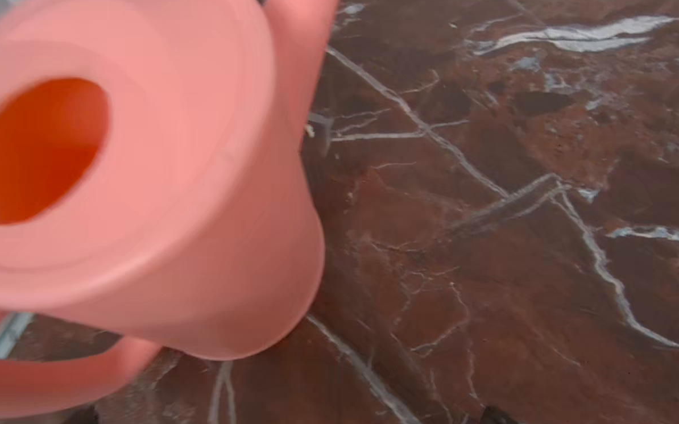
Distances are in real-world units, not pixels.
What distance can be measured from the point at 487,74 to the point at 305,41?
0.434 ft

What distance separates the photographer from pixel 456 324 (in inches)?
6.89

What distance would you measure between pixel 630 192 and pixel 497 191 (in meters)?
0.056

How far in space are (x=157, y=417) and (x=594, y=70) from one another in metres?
0.272

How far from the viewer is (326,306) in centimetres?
18.0

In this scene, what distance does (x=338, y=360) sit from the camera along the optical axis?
0.171 m

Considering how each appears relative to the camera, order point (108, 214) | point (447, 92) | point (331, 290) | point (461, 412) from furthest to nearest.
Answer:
point (447, 92)
point (331, 290)
point (461, 412)
point (108, 214)

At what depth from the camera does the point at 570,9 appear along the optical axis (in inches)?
9.41

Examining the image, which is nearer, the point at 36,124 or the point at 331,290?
the point at 36,124

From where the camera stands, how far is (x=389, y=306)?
0.588 ft

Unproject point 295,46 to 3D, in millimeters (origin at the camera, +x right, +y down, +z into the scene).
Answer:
(-16, -53, 130)

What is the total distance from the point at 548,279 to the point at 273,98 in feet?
0.499

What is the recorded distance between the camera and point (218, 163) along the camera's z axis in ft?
0.248

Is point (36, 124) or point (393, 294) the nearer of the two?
point (36, 124)

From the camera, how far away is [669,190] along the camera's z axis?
19.4 centimetres

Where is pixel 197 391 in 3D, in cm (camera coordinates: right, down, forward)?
(-6.6, 7.7, 16.7)

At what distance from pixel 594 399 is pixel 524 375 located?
0.025 meters

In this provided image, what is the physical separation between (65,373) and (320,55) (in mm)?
142

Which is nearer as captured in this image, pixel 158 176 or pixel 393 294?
pixel 158 176

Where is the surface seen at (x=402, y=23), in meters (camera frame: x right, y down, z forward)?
(0.037, -0.109, 0.245)

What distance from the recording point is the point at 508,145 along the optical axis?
208 mm

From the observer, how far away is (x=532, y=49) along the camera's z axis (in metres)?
0.230

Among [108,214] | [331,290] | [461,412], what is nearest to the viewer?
[108,214]
